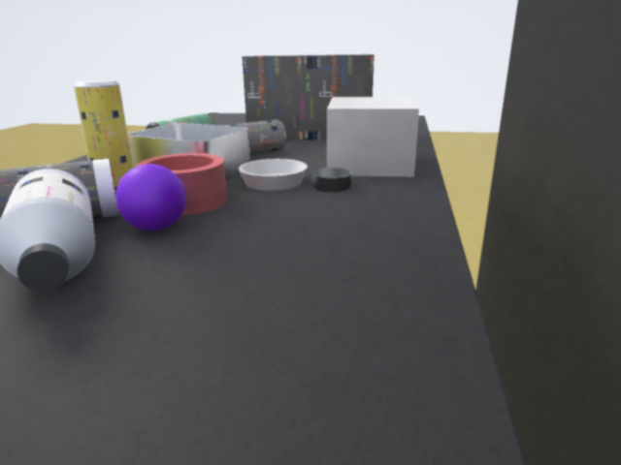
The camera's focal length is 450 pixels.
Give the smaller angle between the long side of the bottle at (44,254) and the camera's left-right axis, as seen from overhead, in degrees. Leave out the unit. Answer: 64
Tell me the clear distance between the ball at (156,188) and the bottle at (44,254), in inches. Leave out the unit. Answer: 0.9
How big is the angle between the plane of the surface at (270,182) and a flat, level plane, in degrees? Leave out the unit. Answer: 70
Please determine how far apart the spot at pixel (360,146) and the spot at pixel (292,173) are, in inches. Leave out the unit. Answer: 4.4
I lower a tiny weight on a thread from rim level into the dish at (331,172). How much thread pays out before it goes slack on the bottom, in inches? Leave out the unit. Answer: 0.6
